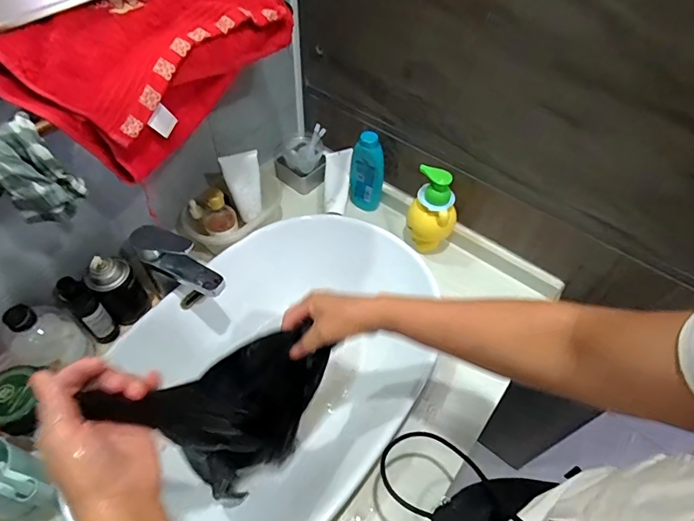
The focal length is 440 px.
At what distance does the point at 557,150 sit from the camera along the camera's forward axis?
0.620m

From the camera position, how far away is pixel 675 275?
605 mm

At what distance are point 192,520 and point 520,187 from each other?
0.665 m

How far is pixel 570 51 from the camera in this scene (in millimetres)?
517

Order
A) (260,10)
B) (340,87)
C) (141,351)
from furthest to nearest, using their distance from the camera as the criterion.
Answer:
(340,87) → (141,351) → (260,10)

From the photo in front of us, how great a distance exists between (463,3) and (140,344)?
2.169ft

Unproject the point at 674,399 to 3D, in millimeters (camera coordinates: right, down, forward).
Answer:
(227, 96, 304)

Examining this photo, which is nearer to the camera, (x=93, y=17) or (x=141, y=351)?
(x=93, y=17)

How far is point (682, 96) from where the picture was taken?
1.565ft

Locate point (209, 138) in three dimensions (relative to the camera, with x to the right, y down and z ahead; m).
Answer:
(-0.244, -0.217, 0.783)

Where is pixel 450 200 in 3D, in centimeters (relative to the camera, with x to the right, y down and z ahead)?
(17.4, -10.2, 74.2)

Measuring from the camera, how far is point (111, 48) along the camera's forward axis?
1.510ft

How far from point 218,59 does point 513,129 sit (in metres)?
0.415

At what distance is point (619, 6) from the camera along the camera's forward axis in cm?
46.3

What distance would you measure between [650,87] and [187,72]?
51.7 cm

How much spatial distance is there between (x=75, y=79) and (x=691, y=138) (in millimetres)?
666

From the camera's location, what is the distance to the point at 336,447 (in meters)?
0.622

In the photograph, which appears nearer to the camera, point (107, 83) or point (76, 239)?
point (107, 83)

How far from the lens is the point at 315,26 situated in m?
0.741

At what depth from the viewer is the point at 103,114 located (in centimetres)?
43.2

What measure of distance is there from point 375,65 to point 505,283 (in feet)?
1.439

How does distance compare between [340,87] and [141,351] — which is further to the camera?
[340,87]

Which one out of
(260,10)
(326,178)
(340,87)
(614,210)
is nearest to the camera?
(260,10)
